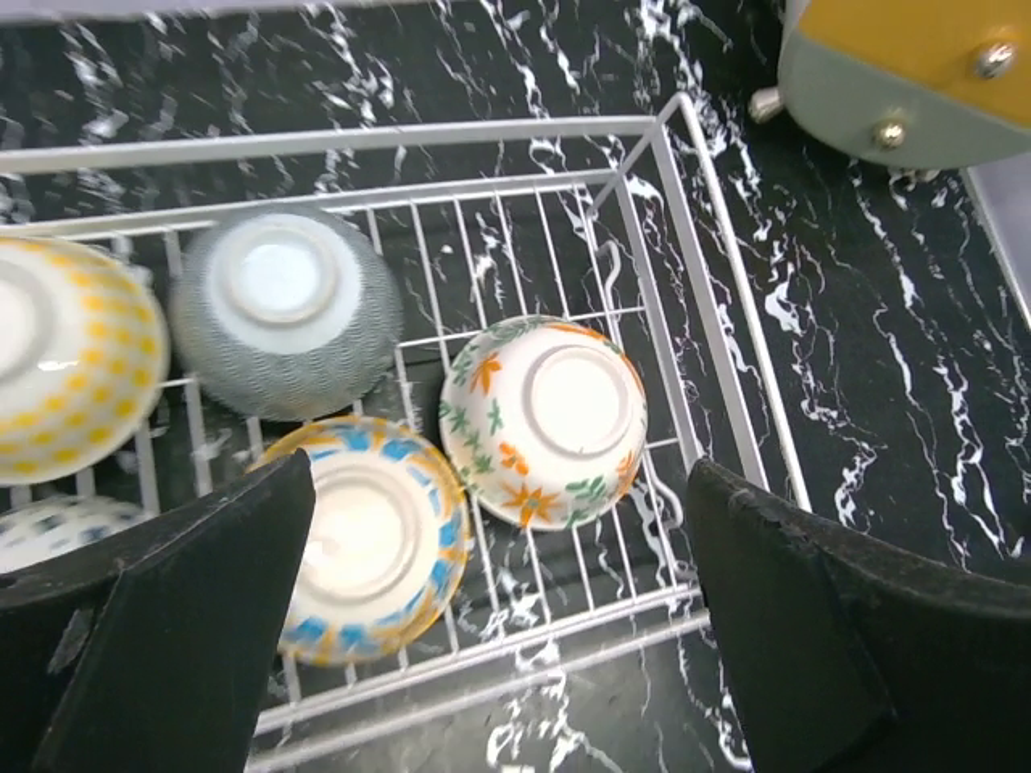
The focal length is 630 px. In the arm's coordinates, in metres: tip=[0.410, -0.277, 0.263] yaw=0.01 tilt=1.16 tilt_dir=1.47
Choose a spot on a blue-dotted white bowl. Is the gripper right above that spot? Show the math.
Blue-dotted white bowl: pixel (284, 310)
Going straight down, the gripper lands at: (418, 515)
Error right in the picture ≈ -0.064 m
Error up in the picture ≈ 0.088 m
Picture right, in the arm's axes = (cos(yaw), sin(yaw)) = (cos(0.01), sin(0.01)) = (1.000, 0.010)
Picture up, in the arm's axes = (-sin(yaw), cos(yaw)) = (-0.010, 1.000)
Move = error right · picture right + error up · picture up = -0.064 · (1.000, 0.010) + 0.088 · (-0.010, 1.000) = (-0.065, 0.087) m
Target = tip + move = (0.410, -0.277) + (-0.065, 0.087) = (0.345, -0.190) m
Length of the move = √((-0.065)² + 0.087²) = 0.109 m
Lined up (within 0.02 m)? 0.109 ≥ 0.02, so no
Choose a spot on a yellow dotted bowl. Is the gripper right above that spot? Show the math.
Yellow dotted bowl: pixel (84, 338)
Going straight down, the gripper lands at: (418, 515)
Error right in the picture ≈ -0.145 m
Error up in the picture ≈ 0.070 m
Picture right, in the arm's axes = (cos(yaw), sin(yaw)) = (cos(0.01), sin(0.01)) = (1.000, 0.010)
Picture up, in the arm's axes = (-sin(yaw), cos(yaw)) = (-0.010, 1.000)
Move = error right · picture right + error up · picture up = -0.145 · (1.000, 0.010) + 0.070 · (-0.010, 1.000) = (-0.146, 0.069) m
Target = tip + move = (0.410, -0.277) + (-0.146, 0.069) = (0.264, -0.208) m
Length of the move = √((-0.146)² + 0.069²) = 0.161 m
Lined up (within 0.02 m)? 0.161 ≥ 0.02, so no
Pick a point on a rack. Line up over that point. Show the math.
Rack: pixel (629, 611)
Going straight down, the gripper lands at: (418, 515)
Error right in the picture ≈ 0.142 m
Error up in the picture ≈ -0.046 m
Picture right, in the arm's axes = (cos(yaw), sin(yaw)) = (cos(0.01), sin(0.01)) = (1.000, 0.010)
Picture up, in the arm's axes = (-sin(yaw), cos(yaw)) = (-0.010, 1.000)
Move = error right · picture right + error up · picture up = 0.142 · (1.000, 0.010) + (-0.046) · (-0.010, 1.000) = (0.142, -0.045) m
Target = tip + move = (0.410, -0.277) + (0.142, -0.045) = (0.552, -0.322) m
Length of the move = √(0.142² + (-0.045)²) = 0.149 m
Lined up already (within 0.02 m)? 0.149 ≥ 0.02, so no
